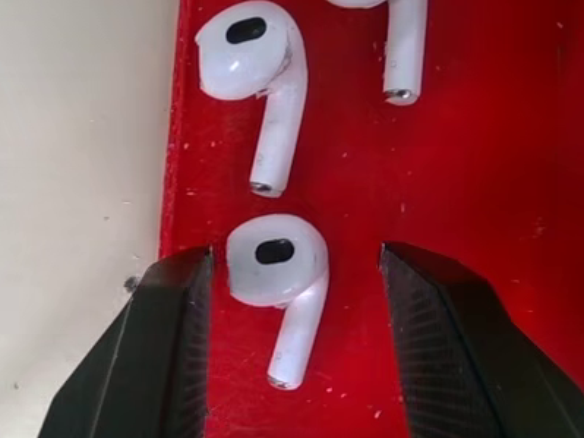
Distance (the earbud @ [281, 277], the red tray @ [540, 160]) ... 2.3 inches
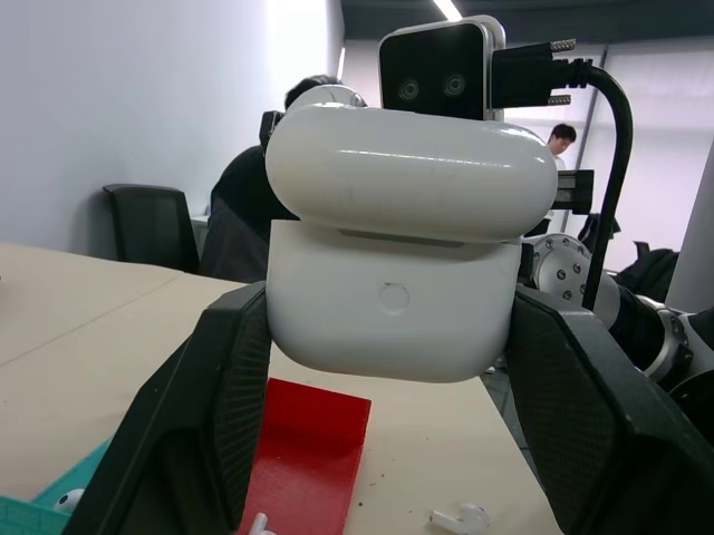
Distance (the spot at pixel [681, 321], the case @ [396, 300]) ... 10.8 inches
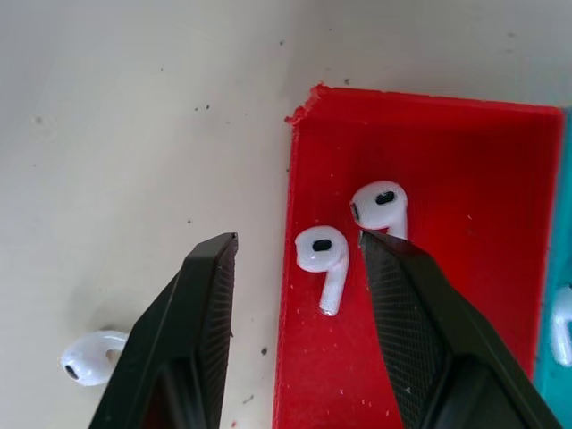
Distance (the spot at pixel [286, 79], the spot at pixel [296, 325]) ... 3.8 inches
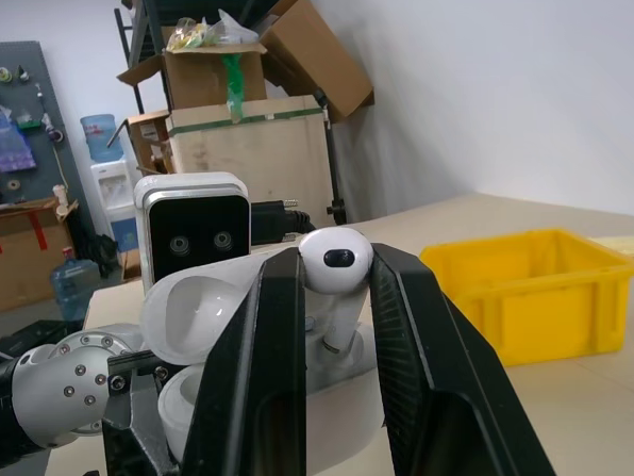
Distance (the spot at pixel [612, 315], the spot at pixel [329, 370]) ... 13.7 inches
